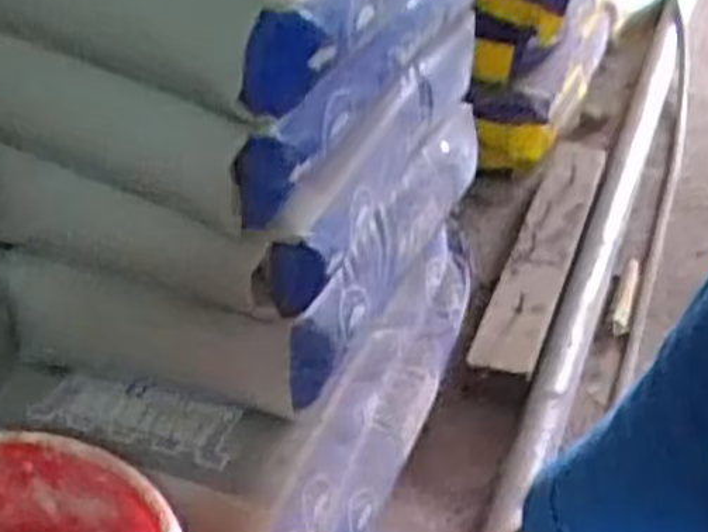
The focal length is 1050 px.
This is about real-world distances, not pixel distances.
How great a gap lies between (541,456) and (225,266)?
1.382 feet

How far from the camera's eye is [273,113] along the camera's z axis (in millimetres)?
686

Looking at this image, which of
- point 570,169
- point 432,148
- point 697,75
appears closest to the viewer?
point 432,148

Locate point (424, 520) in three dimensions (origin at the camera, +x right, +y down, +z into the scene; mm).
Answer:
(69, 250, 1018)

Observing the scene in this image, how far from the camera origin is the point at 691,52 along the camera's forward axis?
1750 mm

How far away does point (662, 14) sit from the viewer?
1.971 meters

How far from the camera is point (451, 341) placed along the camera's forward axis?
1154mm

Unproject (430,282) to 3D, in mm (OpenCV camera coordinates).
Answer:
(78, 17, 1072)

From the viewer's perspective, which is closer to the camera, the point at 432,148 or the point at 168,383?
the point at 168,383

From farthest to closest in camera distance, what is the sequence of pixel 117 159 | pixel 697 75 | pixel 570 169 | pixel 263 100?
pixel 697 75
pixel 570 169
pixel 117 159
pixel 263 100

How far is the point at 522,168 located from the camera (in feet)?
4.833

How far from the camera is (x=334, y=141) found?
0.803 metres

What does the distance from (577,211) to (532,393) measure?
35.4cm

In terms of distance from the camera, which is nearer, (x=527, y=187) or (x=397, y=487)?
(x=397, y=487)

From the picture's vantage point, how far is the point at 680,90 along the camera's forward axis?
168.2 cm

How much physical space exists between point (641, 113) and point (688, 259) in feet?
1.008

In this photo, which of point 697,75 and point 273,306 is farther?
point 697,75

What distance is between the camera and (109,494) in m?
0.736

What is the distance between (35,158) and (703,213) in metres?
0.981

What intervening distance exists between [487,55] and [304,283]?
56.7 cm

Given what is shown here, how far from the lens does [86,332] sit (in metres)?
0.846

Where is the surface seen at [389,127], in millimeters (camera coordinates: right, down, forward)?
(31, -120, 914)

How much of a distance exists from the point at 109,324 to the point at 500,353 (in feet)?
1.553
